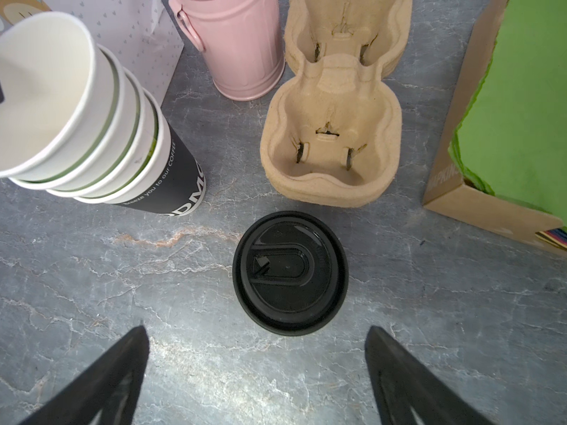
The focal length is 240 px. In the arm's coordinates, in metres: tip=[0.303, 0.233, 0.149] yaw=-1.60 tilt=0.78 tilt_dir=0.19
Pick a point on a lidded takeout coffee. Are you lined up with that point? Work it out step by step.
Lidded takeout coffee: pixel (290, 272)
Going straight down, the gripper lands at: (276, 314)
Gap right in the picture ≈ 0.010 m
Gap up in the picture ≈ 0.026 m
Picture right, in the arm's axes = (cos(yaw), sin(yaw)) = (cos(-1.60), sin(-1.60)) = (-0.029, -1.000)
Picture up, in the arm's axes = (-sin(yaw), cos(yaw)) = (1.000, -0.029)
Move = gap right × picture right + gap up × picture up = 0.010 × (-0.029, -1.000) + 0.026 × (1.000, -0.029) = (0.026, -0.011) m
Target = tip + move = (0.303, 0.233) + (0.026, -0.011) = (0.329, 0.222) m
Length of the move = √(0.026² + (-0.011)²) = 0.028 m
Lined up (within 0.02 m)? 0.028 ≥ 0.02, so no
